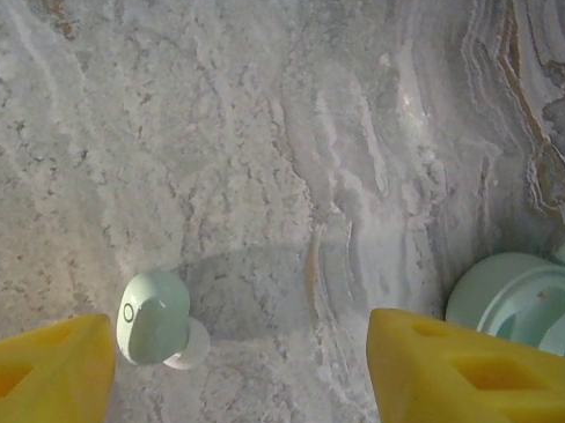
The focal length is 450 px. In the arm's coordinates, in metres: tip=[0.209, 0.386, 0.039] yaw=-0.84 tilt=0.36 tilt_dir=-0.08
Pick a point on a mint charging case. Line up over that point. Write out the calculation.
Mint charging case: at (530, 306)
Spot straight below the gripper: (217, 286)
Gap right in the picture ≈ 0.083 m
Gap up in the picture ≈ -0.011 m
Picture right, in the arm's axes = (cos(yaw), sin(yaw)) = (cos(-0.84), sin(-0.84)) = (0.667, -0.745)
Picture up, in the arm's axes = (-sin(yaw), cos(yaw)) = (0.745, 0.667)
Move = gap right × picture right + gap up × picture up = 0.083 × (0.667, -0.745) + (-0.011) × (0.745, 0.667) = (0.047, -0.069) m
Target = tip + move = (0.209, 0.386) + (0.047, -0.069) = (0.256, 0.317) m
Distance to move = √(0.047² + (-0.069)²) = 0.083 m
Lined up before the move (within 0.02 m)? 0.083 ≥ 0.02, so no
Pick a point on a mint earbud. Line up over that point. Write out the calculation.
Mint earbud: at (154, 317)
Spot straight below the gripper: (217, 286)
Gap right in the picture ≈ -0.017 m
Gap up in the picture ≈ 0.000 m
Picture right, in the arm's axes = (cos(yaw), sin(yaw)) = (cos(-0.84), sin(-0.84)) = (0.667, -0.745)
Picture up, in the arm's axes = (-sin(yaw), cos(yaw)) = (0.745, 0.667)
Move = gap right × picture right + gap up × picture up = -0.017 × (0.667, -0.745) + 0.000 × (0.745, 0.667) = (-0.011, 0.013) m
Target = tip + move = (0.209, 0.386) + (-0.011, 0.013) = (0.198, 0.399) m
Distance to move = √((-0.011)² + 0.013²) = 0.017 m
Lined up before the move (within 0.02 m)? 0.017 < 0.02, so yes
